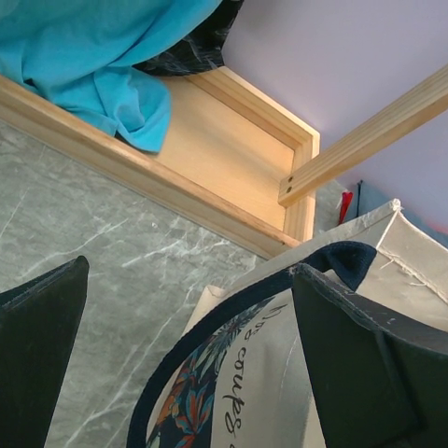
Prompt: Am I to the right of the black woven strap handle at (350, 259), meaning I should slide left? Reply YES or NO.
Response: NO

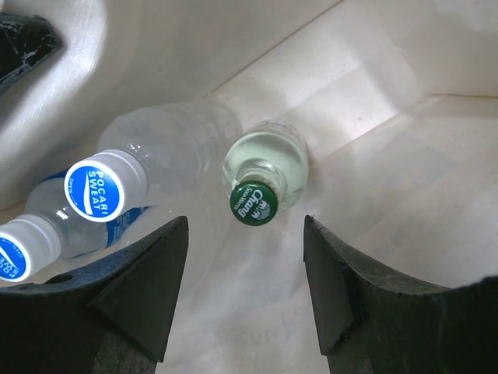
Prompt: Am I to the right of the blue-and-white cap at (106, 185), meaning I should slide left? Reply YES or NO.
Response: YES

